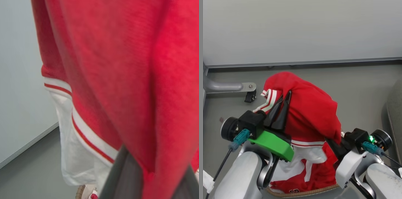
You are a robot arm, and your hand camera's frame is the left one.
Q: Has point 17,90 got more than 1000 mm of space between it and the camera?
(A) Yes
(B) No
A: (B)
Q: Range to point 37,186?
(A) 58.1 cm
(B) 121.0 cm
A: (A)
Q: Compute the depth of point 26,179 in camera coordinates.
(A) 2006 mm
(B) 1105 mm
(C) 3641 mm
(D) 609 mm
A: (D)
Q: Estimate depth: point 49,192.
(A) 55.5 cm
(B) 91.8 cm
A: (A)
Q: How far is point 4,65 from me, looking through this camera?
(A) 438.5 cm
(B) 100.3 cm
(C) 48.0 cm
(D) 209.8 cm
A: (C)
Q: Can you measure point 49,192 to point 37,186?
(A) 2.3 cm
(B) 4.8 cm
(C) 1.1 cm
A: (B)
